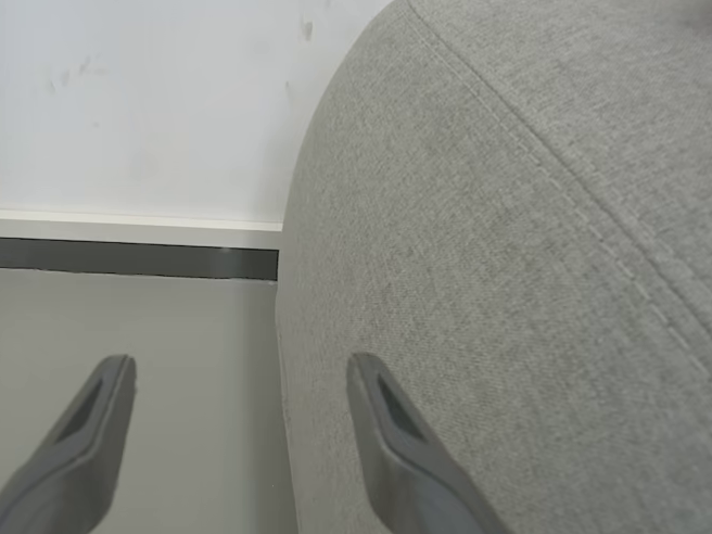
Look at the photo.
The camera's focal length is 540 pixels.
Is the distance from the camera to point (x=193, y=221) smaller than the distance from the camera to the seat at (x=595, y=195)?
no
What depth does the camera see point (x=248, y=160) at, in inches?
19.2 in
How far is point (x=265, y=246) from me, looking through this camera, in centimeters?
52.8 cm
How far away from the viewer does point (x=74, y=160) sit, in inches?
17.9 in
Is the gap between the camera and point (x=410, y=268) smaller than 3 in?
no
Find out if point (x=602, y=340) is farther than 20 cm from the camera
no
